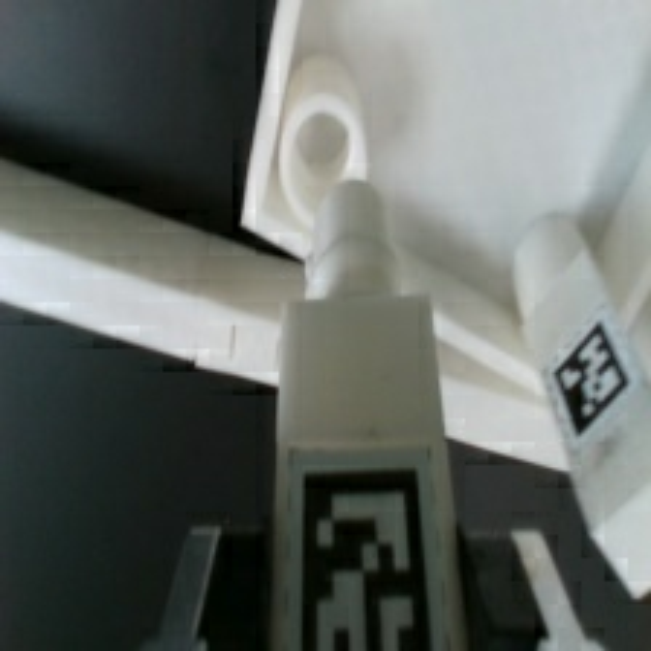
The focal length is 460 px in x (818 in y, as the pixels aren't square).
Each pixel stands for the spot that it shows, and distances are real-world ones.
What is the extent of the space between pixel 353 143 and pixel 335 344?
0.100 metres

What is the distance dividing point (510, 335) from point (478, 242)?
0.029 meters

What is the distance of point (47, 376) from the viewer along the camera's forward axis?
0.244 meters

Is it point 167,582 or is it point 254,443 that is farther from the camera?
point 167,582

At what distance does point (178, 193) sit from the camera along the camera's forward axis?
21.1 cm

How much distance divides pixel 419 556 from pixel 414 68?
144 millimetres

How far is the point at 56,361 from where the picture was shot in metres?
0.241

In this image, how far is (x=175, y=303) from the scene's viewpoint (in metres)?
0.194

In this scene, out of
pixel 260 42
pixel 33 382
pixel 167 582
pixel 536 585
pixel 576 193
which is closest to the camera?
pixel 536 585

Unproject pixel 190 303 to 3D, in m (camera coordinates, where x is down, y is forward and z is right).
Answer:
(-0.004, 0.194, -0.059)

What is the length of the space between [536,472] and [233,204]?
0.196 metres

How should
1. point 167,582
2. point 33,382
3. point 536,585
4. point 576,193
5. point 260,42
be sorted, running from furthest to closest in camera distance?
point 167,582
point 33,382
point 576,193
point 260,42
point 536,585

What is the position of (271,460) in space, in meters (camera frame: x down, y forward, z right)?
(0.046, 0.268, -0.034)

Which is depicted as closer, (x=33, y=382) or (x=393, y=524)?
(x=393, y=524)

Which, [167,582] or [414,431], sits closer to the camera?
[414,431]

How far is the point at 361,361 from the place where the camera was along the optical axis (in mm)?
84

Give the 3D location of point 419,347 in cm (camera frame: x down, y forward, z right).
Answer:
(0.3, 8.5, 1.7)

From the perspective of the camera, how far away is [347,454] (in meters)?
0.078

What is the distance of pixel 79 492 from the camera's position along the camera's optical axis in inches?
10.77

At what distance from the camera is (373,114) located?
7.73 inches

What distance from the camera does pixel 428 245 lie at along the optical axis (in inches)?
8.59

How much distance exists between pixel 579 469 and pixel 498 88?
3.63 inches
